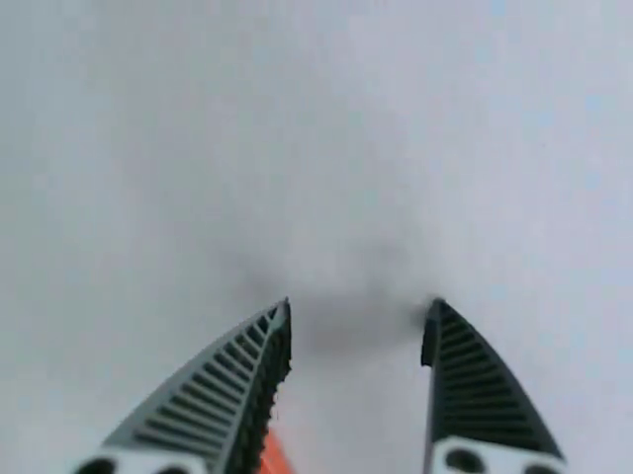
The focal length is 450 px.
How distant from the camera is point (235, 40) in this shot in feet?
0.358

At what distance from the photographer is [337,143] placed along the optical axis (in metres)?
0.112

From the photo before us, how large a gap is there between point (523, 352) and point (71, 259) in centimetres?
12.6

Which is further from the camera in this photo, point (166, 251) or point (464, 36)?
point (166, 251)

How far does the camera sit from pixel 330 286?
120 mm

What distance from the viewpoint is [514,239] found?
11.1 centimetres

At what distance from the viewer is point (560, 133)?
10.5 centimetres

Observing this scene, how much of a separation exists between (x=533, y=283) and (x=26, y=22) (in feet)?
0.477

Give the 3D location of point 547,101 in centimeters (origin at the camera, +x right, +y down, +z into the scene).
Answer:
(5.3, -3.2, 10.4)

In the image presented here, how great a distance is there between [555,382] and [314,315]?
6.6 centimetres

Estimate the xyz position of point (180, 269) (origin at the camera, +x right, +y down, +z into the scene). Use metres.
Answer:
(-0.038, 0.009, 0.124)

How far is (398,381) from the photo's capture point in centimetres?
12.4

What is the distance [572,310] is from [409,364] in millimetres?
43

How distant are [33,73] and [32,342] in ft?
0.255

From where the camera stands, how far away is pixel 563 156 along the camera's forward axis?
0.106 metres

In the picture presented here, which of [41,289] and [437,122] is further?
[41,289]

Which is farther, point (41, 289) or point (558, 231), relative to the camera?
point (41, 289)

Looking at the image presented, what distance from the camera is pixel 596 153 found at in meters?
0.105

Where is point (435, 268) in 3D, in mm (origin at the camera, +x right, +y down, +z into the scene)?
(31, 8, 115)

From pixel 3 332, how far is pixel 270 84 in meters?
0.110

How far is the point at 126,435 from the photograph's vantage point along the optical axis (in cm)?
7.9
